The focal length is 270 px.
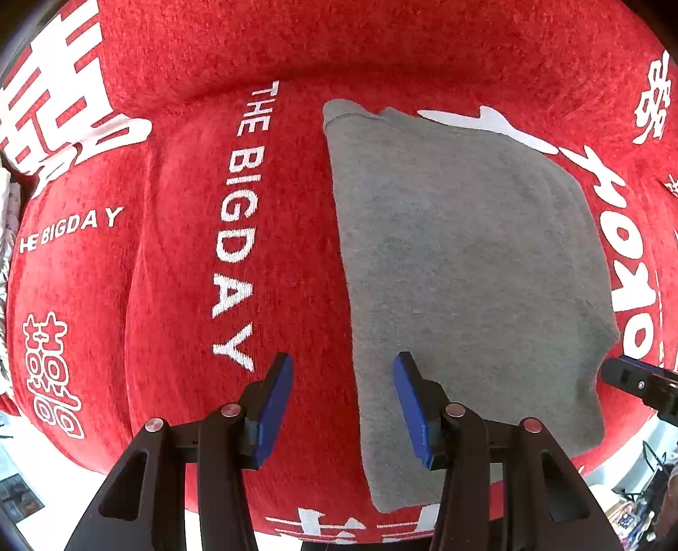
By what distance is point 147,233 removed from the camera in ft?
0.700

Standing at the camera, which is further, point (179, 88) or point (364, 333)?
point (179, 88)

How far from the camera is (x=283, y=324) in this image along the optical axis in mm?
183

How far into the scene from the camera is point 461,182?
0.159m

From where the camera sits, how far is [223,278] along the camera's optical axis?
19.2cm

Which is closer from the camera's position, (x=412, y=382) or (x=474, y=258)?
(x=412, y=382)

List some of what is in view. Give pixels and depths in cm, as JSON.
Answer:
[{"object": "big red blanket", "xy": [176, 271], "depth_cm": 19.7}, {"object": "grey garment", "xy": [463, 263], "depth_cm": 14.2}]

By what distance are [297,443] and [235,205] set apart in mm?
194

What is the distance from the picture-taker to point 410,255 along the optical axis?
5.66 inches

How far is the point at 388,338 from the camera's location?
135mm

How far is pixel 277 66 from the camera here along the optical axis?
209 millimetres

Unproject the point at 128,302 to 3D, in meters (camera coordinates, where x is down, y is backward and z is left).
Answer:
(0.023, -0.204, 0.208)

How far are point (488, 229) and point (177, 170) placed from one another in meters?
0.287

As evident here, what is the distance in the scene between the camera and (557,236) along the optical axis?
14.9cm

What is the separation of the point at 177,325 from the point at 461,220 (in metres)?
0.222

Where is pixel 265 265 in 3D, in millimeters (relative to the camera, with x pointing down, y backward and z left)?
(-8, -193, 54)

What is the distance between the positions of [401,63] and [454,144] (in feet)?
0.418
